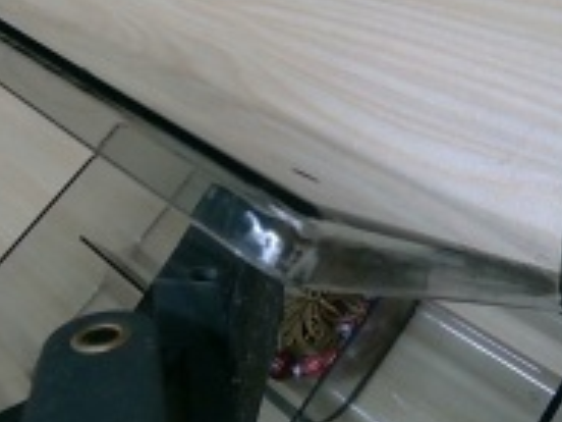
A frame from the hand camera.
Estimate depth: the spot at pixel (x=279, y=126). It's roughly 28.2cm from the lens.
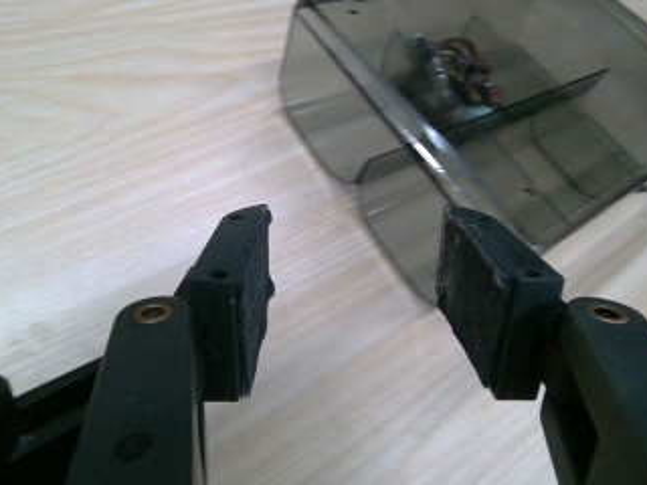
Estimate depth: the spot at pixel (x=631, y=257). It's roughly 21.4cm from the lens.
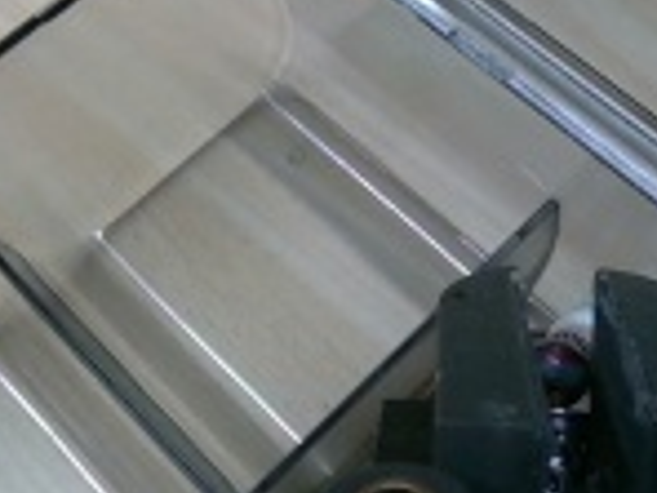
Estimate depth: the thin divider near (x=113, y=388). It's roughly 15.5cm from the lens.
